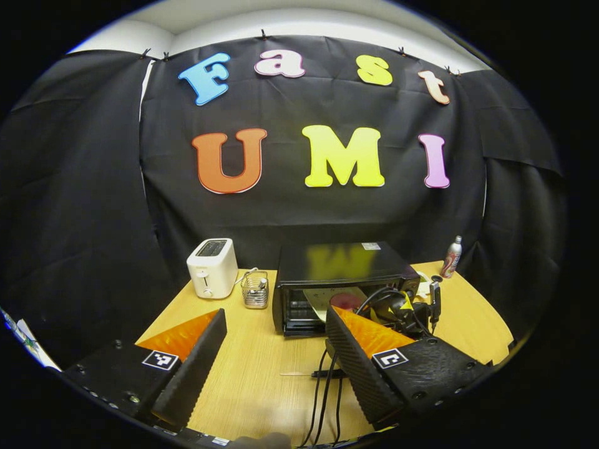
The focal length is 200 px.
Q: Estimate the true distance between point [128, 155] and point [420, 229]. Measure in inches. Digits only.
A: 55.9
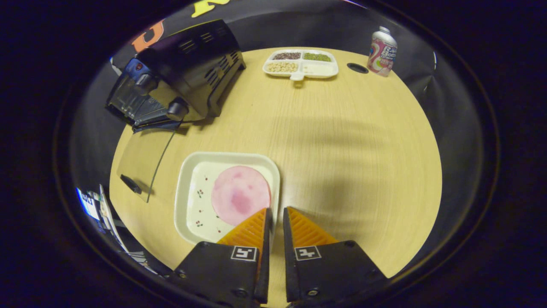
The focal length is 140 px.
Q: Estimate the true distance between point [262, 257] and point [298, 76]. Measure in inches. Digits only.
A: 10.6
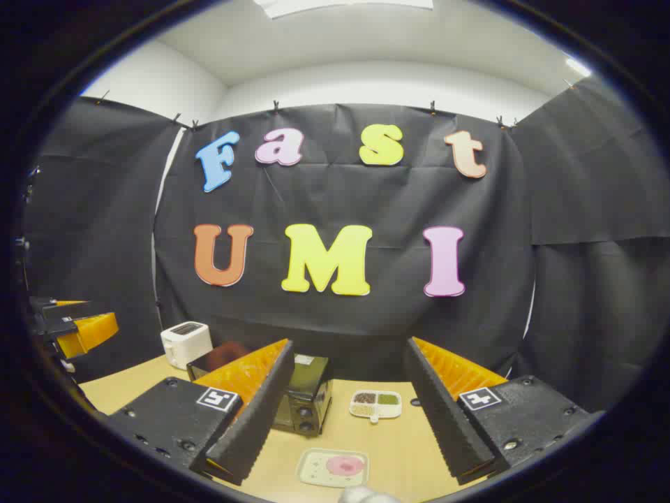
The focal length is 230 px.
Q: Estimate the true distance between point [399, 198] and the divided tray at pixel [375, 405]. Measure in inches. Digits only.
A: 34.0
